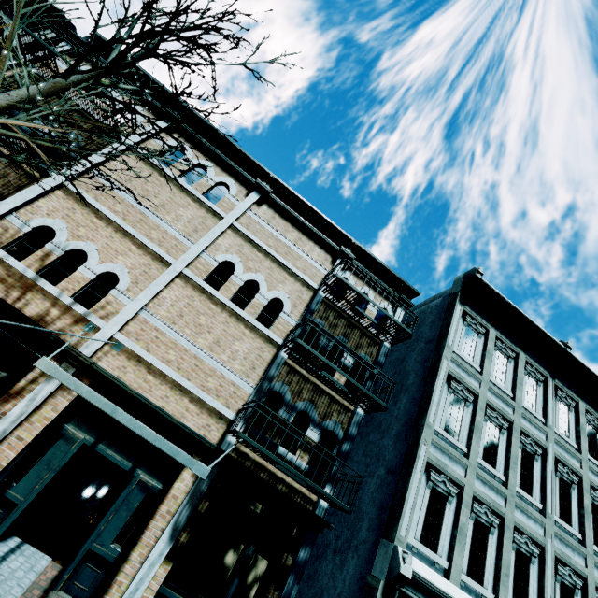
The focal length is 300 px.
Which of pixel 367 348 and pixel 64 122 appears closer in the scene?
pixel 64 122

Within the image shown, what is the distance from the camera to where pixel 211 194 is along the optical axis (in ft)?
34.7

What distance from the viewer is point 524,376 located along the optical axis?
1178 cm

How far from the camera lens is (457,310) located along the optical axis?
11.5m

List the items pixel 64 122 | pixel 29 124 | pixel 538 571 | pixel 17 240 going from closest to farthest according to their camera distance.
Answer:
pixel 29 124
pixel 64 122
pixel 17 240
pixel 538 571

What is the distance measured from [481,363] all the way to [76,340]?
501 inches

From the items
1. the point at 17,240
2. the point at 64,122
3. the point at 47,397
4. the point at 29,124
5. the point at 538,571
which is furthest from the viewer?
the point at 538,571

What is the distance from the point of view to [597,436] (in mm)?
12109

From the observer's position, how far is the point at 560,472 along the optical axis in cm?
1041

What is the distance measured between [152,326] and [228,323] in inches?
78.6

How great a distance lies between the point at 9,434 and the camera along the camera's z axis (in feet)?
19.9

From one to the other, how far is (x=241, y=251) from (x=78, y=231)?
446cm

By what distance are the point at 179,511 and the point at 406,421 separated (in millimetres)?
6911

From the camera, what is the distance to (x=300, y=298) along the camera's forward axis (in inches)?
399

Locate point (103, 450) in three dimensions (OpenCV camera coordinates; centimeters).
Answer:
(-433, 336, 661)

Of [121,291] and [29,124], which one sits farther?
[121,291]

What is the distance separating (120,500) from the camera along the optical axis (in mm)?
6402

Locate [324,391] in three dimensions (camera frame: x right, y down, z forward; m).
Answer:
(0.79, 2.82, 9.16)

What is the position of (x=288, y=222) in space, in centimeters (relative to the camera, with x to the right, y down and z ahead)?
(-40, -287, 1125)

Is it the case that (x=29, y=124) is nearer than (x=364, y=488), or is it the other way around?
(x=29, y=124)

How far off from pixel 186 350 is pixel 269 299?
2.95m

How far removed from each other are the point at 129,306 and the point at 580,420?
54.8 feet

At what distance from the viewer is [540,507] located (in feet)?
31.1
